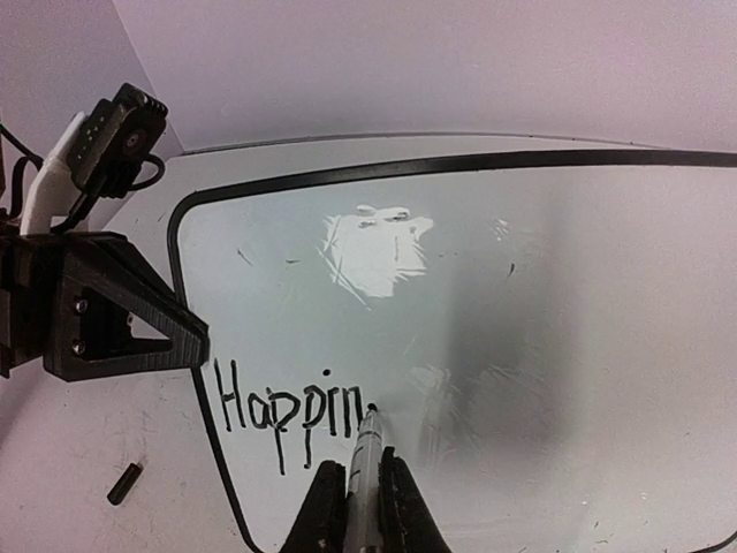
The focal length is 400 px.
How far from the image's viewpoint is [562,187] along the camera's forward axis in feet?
0.399

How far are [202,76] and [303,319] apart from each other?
66.9cm

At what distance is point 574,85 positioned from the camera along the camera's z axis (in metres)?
0.434

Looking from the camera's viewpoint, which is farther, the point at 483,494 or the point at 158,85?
the point at 158,85

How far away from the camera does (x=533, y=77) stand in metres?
0.451

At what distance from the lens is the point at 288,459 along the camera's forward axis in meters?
0.169

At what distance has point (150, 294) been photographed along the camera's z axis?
0.161 m

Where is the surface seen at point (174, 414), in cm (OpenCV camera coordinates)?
(-16.3, 12.0, 31.2)

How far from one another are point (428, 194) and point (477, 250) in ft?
0.084

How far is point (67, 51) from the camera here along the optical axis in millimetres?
481

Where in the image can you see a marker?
[366, 444]

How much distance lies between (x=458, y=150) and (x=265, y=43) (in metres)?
0.350

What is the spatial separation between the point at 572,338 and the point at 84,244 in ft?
0.687

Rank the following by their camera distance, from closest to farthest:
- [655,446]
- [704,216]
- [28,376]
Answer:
1. [704,216]
2. [655,446]
3. [28,376]

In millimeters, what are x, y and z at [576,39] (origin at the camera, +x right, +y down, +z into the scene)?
(272, -299, 385)

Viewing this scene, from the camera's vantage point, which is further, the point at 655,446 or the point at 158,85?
the point at 158,85

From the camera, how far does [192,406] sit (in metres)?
0.314

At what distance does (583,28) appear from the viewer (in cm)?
37.0
